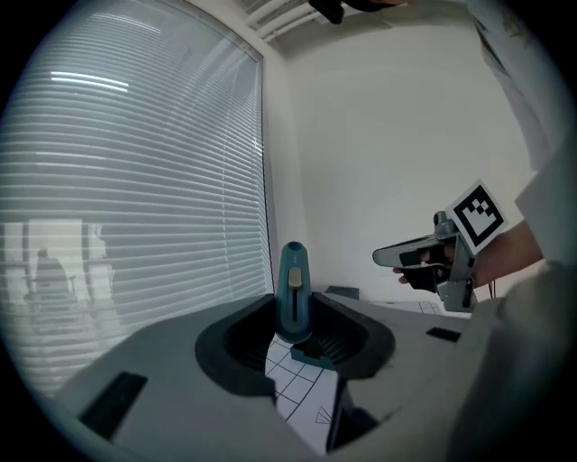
Q1. Give me the range from the camera to the surface at (399, 155). (in cm)
A1. approximately 46.8 centimetres

Q2. how far is it the surface at (399, 155) to the surface at (264, 175)
(in cm)
A2. approximately 60.4 centimetres

Q3. How far does the surface at (398, 210) sit from the surface at (266, 259)? (in cm)
A3. approximately 57.9 centimetres

